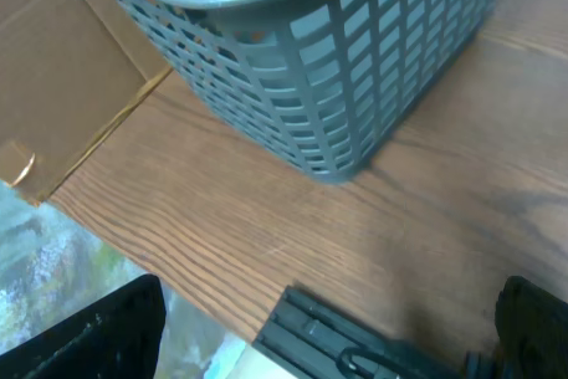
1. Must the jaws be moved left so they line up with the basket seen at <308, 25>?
yes
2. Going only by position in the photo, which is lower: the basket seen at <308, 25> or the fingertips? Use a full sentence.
The fingertips are lower in the photo.
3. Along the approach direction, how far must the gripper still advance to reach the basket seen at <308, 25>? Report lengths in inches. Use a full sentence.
The remaining forward travel before the fingers are even with the basket seen at <308, 25> is 6.7 in.
